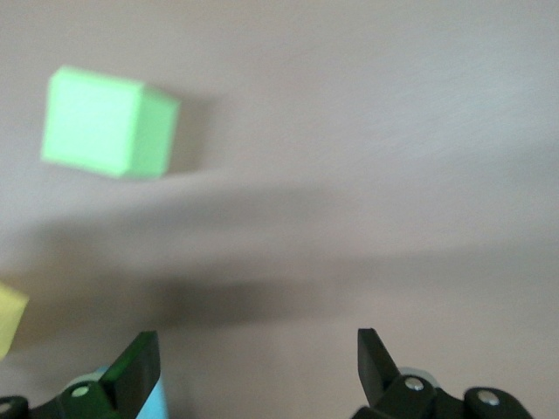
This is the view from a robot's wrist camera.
1. the matte green foam cube at x=109, y=126 relative to the jaws, all three axes please
10.3 cm left, 10.8 cm up, 7.3 cm forward
